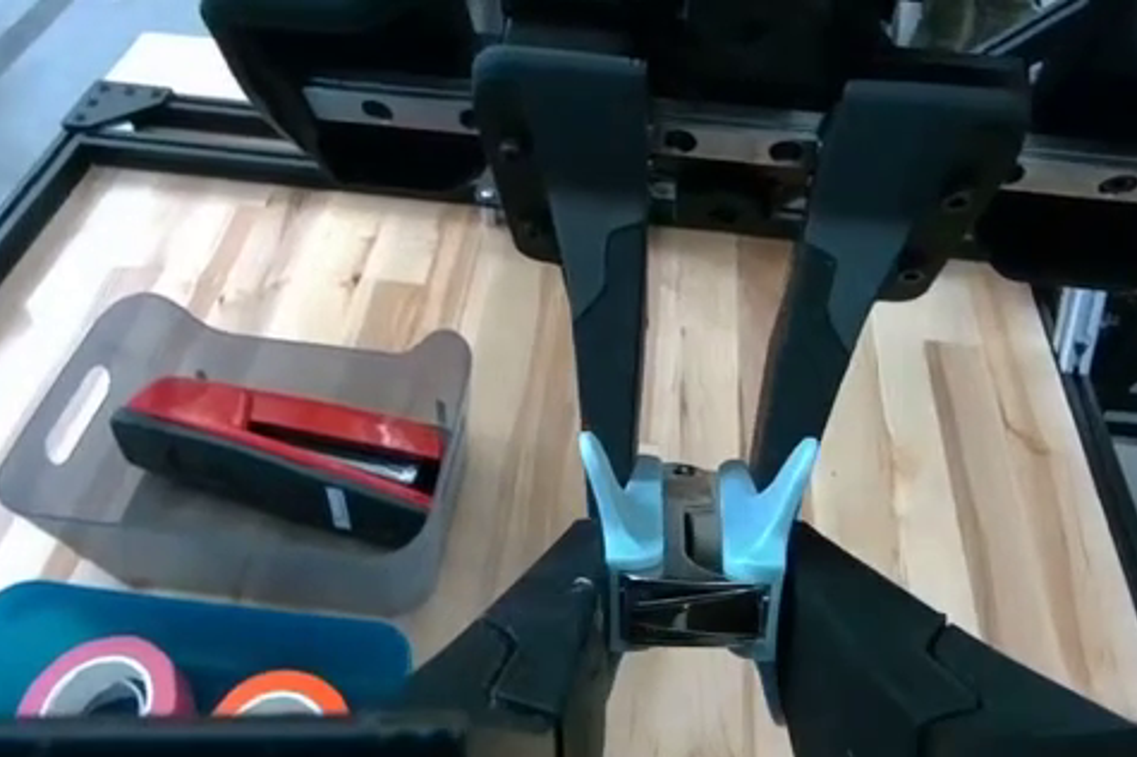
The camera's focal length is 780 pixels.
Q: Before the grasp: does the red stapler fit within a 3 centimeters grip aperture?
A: no
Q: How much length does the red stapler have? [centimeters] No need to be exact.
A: 17 centimeters
